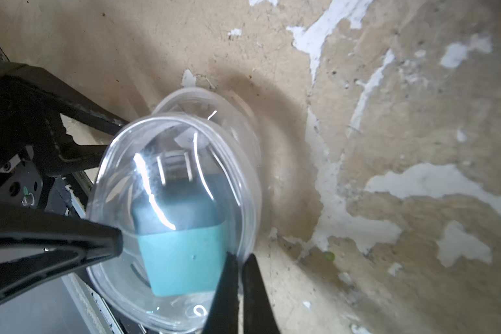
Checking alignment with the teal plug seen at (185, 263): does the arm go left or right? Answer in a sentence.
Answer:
In the photo, the teal plug seen at (185, 263) is found to the left of the gripper.
